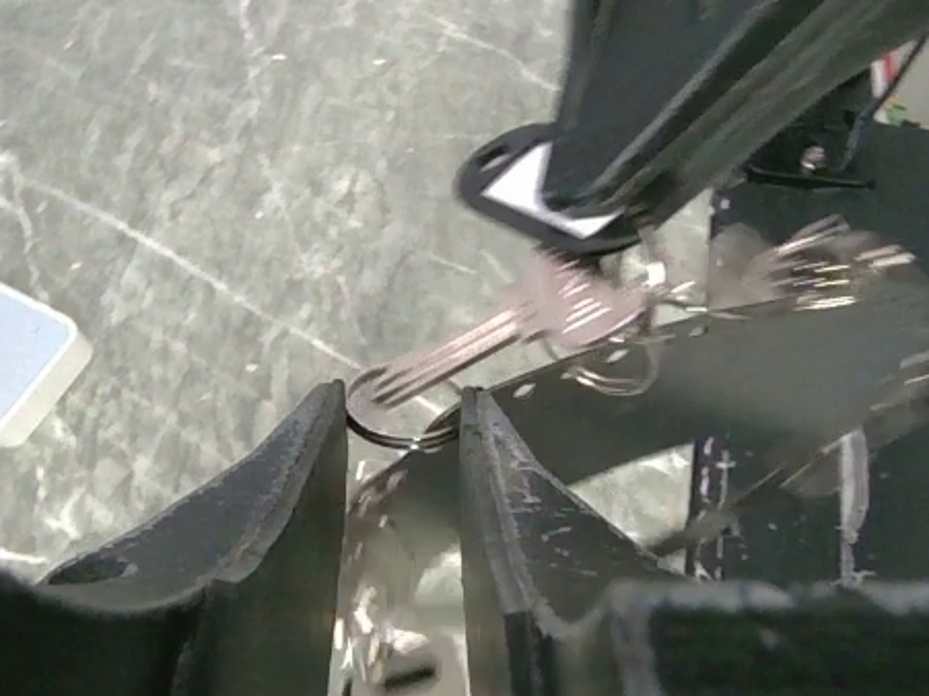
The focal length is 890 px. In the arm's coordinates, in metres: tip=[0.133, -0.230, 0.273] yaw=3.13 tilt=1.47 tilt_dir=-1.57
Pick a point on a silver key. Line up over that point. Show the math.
Silver key: at (575, 307)
Going straight down, the gripper lands at: (487, 688)
Error right in the picture ≈ 0.028 m
Error up in the picture ≈ 0.008 m
Picture right, in the arm's axes = (cos(yaw), sin(yaw)) = (cos(3.13), sin(3.13)) = (-1.000, 0.012)
Picture up, in the arm's axes = (-sin(yaw), cos(yaw)) = (-0.012, -1.000)
Move = error right × picture right + error up × picture up = 0.028 × (-1.000, 0.012) + 0.008 × (-0.012, -1.000) = (-0.028, -0.008) m
New position = tip + move = (0.133, -0.230) + (-0.028, -0.008) = (0.105, -0.238) m
Distance to move = √((-0.028)² + (-0.008)²) = 0.029 m
Lined up before the move (within 0.02 m)? 0.029 ≥ 0.02, so no
